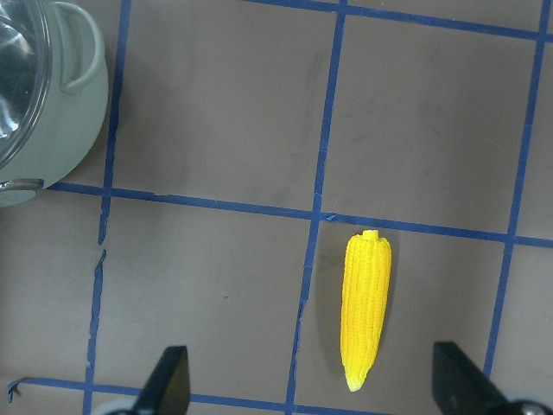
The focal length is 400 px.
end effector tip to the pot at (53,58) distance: 12.3 inches.
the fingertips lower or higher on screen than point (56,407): Higher.
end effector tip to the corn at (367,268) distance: 11.2 inches.
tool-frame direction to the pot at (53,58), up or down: Up.
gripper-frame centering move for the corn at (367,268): 3.2 inches right, 1.4 inches down.
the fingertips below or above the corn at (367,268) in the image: Below.
